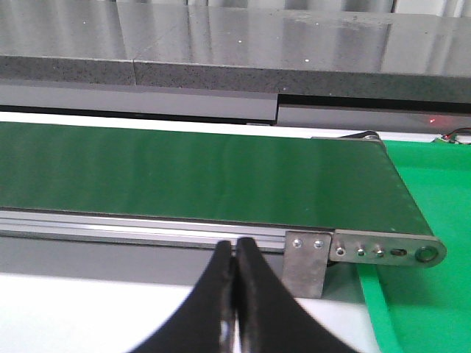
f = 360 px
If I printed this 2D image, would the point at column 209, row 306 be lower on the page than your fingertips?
Yes.
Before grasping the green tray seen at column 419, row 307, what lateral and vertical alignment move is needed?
0.146 m to the right and 0.137 m down.
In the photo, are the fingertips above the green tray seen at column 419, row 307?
Yes.
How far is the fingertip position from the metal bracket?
0.169 m.
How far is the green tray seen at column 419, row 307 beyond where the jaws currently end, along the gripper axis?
0.139 m.
